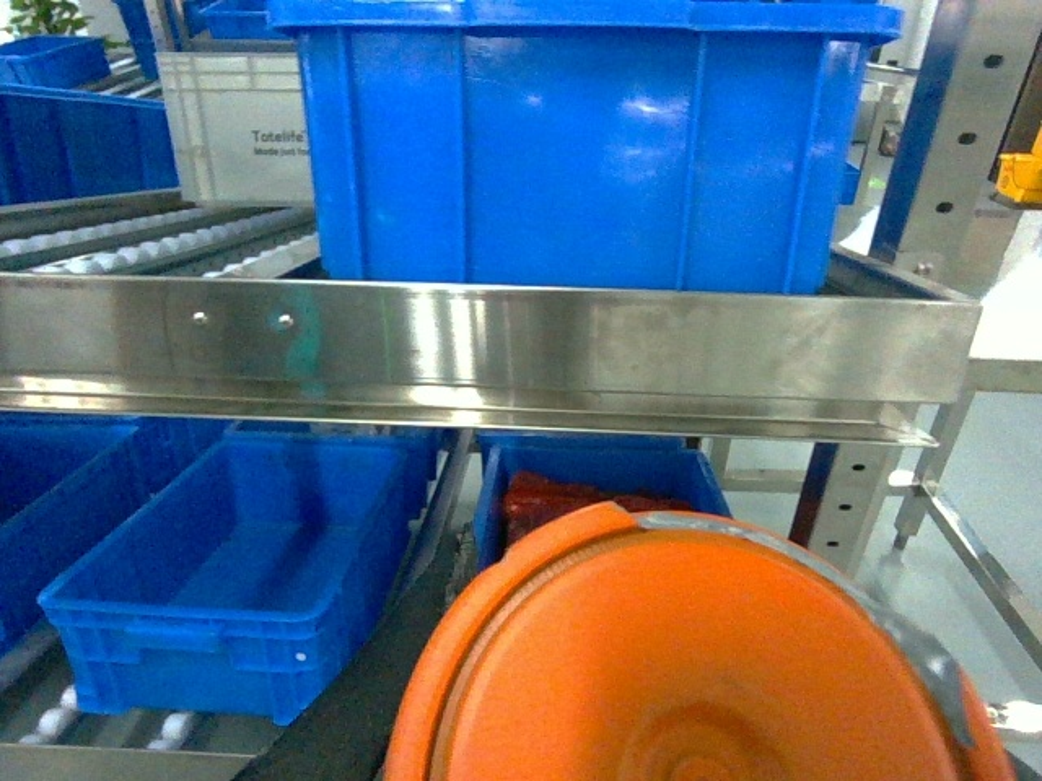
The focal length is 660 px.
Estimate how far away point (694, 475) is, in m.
1.047
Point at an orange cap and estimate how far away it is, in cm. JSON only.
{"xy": [624, 651], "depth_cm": 7.6}
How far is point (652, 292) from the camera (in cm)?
39.9
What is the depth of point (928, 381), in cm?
42.2
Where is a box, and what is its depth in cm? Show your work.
Pixel: (529, 142)
Edge pixels: (311, 147), (847, 147)
Size in pixels = 847 - 311 = 536 px
Physical size: about 31.8 cm
Depth = focal length * physical size / size in pixels = 660 * 31.8 / 536 = 39.2 cm
